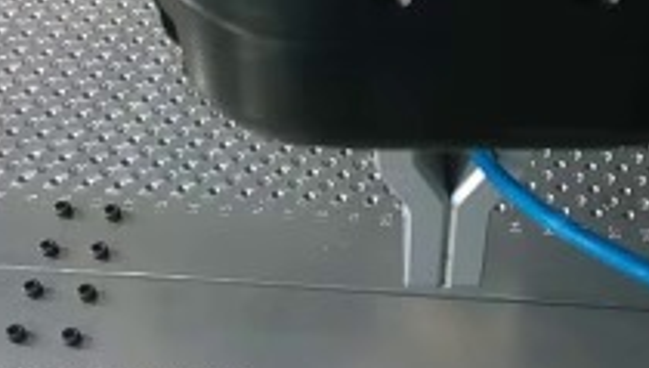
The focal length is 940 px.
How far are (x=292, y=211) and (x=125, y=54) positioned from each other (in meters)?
0.195

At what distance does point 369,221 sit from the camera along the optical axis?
57.5 centimetres

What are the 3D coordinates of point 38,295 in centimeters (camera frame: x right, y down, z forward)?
(-16.2, 6.3, 54.1)

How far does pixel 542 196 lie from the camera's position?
0.587 m

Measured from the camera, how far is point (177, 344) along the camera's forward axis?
0.518 m

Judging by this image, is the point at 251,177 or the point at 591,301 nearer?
the point at 591,301

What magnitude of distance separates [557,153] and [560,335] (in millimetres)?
143

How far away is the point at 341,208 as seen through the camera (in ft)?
1.909

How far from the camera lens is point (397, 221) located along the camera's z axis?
1.885 ft

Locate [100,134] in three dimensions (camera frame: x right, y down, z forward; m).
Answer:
(-0.147, -0.032, 0.631)

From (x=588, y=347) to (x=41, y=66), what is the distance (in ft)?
1.378

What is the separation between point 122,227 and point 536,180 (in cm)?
26.0

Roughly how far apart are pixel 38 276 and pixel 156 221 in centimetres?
7.4

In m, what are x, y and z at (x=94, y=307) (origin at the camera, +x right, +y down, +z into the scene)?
(-0.130, 0.070, 0.536)

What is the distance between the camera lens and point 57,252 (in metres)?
0.563

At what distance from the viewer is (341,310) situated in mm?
530

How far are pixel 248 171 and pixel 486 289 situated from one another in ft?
0.566

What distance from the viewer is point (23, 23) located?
710 mm

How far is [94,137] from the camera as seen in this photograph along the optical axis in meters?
0.628
